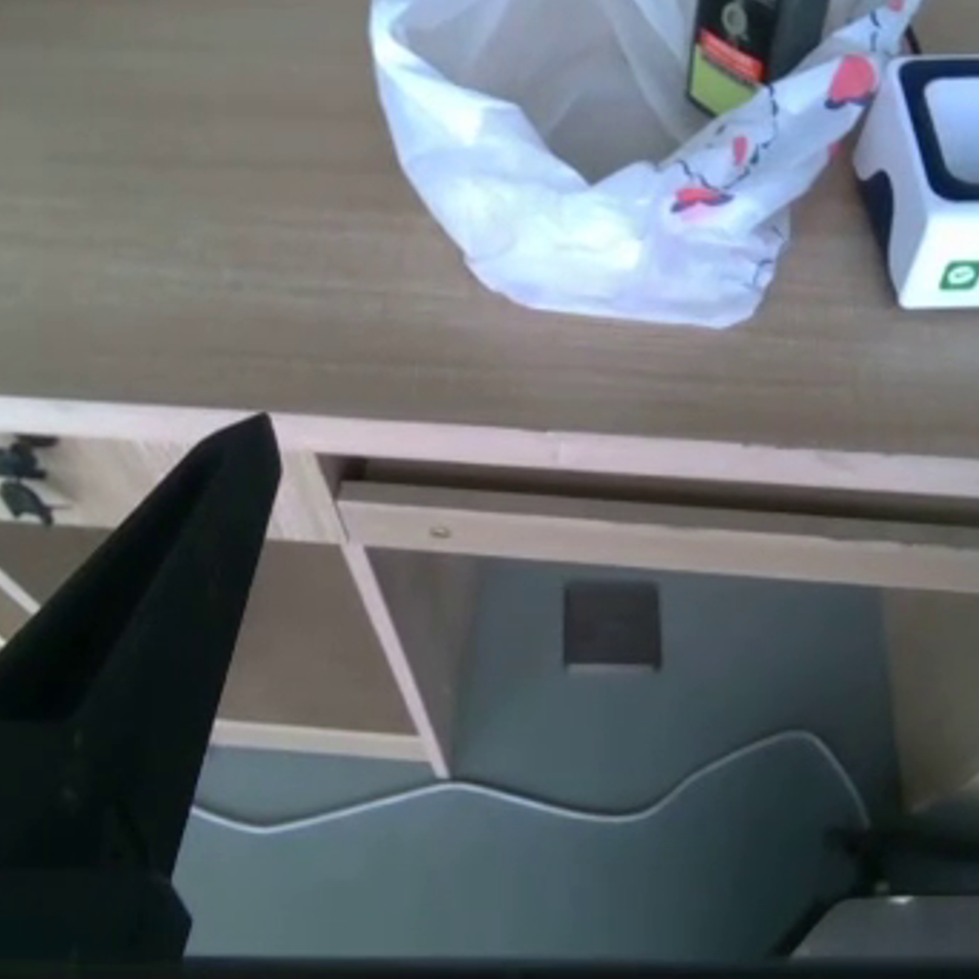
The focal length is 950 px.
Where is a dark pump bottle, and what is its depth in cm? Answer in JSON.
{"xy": [765, 44], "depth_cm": 45.9}
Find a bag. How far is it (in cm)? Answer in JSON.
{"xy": [608, 201], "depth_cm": 37.6}
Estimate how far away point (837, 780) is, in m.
1.02
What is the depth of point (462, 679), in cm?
106.5
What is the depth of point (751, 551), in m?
0.52
